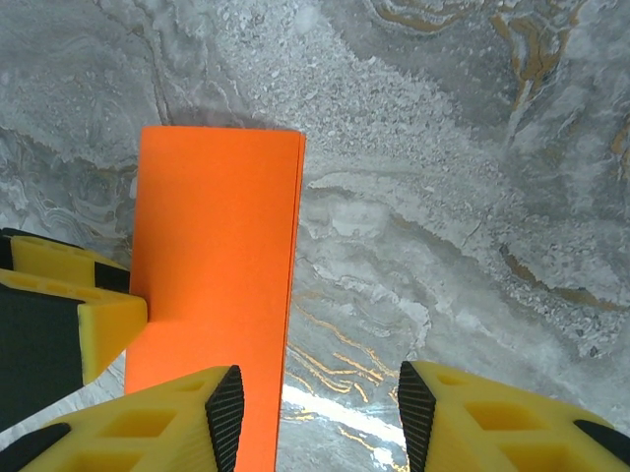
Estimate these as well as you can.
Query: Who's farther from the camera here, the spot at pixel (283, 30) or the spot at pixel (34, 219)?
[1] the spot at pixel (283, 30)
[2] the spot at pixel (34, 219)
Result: [2]
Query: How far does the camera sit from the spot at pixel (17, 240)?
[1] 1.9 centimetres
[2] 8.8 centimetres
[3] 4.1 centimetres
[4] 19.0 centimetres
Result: [4]
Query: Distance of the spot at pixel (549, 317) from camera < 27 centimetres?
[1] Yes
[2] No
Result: [1]
